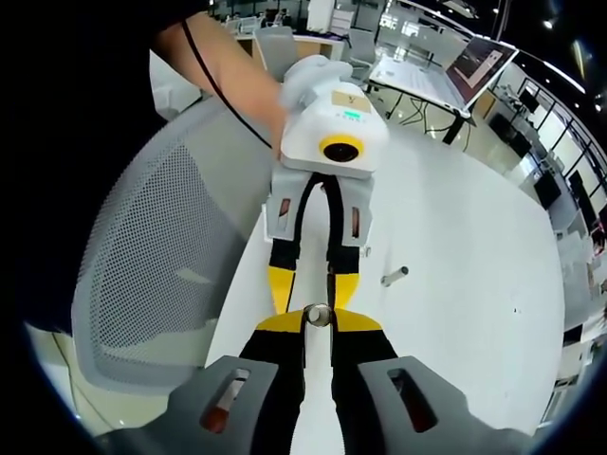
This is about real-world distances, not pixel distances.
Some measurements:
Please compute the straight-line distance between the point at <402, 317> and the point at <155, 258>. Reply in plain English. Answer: That's roughly 33.0 centimetres.
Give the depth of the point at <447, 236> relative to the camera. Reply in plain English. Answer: Looks like 32.1 centimetres.
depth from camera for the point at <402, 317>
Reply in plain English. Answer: 24.5 centimetres, roughly.
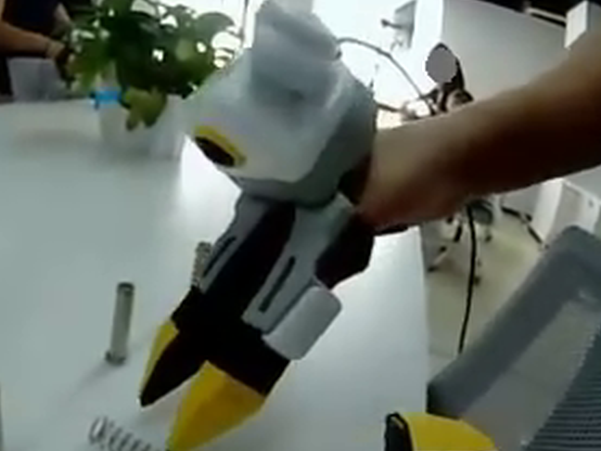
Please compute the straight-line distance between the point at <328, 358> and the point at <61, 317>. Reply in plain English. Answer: That's roughly 20.9 centimetres.
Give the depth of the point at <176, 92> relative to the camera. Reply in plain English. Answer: Looks like 80.1 centimetres.
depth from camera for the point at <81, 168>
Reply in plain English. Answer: 67.6 centimetres, roughly.
